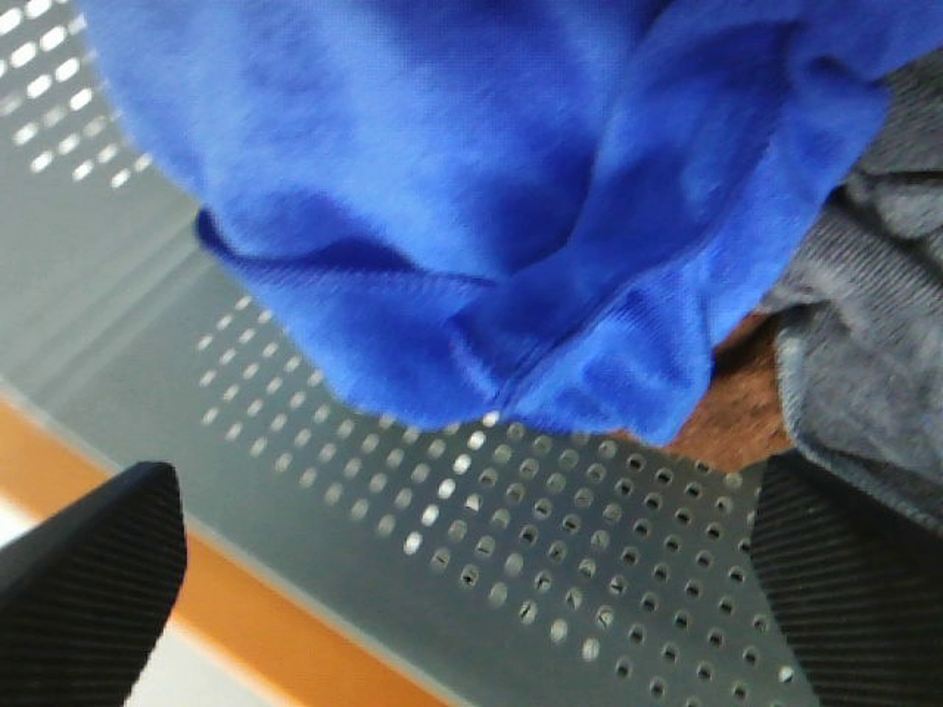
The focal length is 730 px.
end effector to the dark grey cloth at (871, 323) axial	6.3 centimetres.
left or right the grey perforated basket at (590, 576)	Right.
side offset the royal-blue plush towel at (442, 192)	Left 0.6 centimetres.
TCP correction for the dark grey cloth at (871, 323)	Right 9.8 centimetres, up 0.9 centimetres.
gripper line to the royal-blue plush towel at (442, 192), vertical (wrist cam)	Up 3.5 centimetres.
